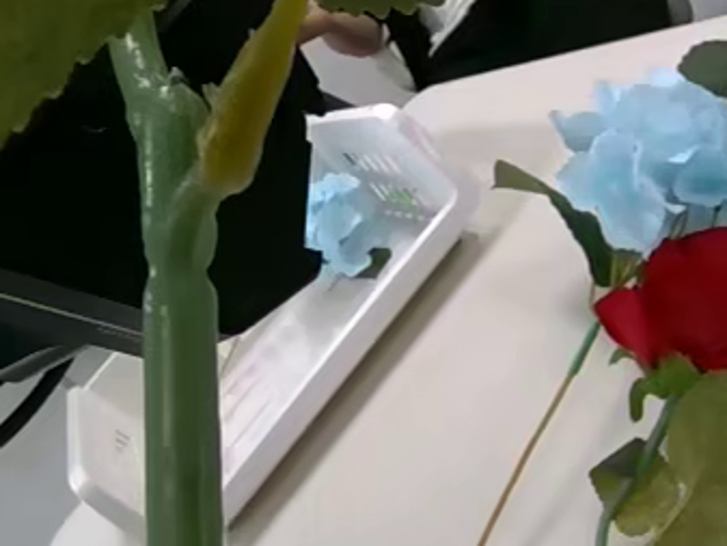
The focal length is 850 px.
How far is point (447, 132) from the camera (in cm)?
88.8
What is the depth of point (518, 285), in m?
0.560
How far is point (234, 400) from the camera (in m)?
0.797
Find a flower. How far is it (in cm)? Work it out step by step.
Location: (719, 296)
Edges: (690, 235), (716, 369)
Apparent size = √((716 − 690)² + (369 − 235)²) = 136 px
Physical size ≈ 5.5 cm
Distance = focal length × physical size ÷ apparent size = 850 × 5.5 ÷ 136 = 34.4 cm
